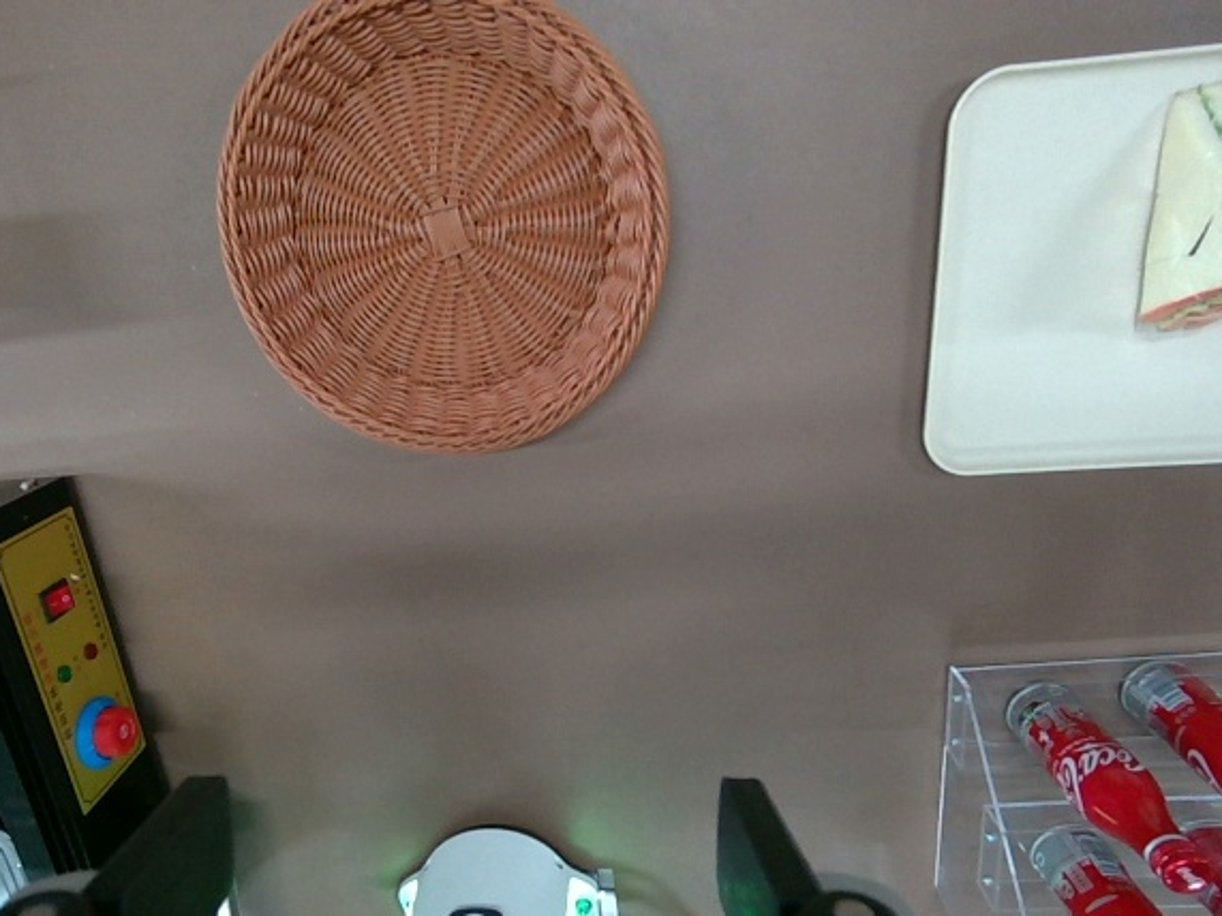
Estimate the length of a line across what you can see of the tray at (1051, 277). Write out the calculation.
True size ≈ 26.5 cm
Opposite edges: (1073, 60), (1073, 467)
Size in pixels = 467 - 60 = 407 px
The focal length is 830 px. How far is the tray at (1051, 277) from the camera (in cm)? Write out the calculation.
Depth = focal length × true size / size in pixels = 830 × 26.5 / 407 = 54.0 cm
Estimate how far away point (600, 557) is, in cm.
65.3
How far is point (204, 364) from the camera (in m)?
0.625
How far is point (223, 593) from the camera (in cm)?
69.1
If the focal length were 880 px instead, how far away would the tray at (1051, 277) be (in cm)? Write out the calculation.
Depth = focal length × true size / size in pixels = 880 × 26.5 / 407 = 57.3 cm
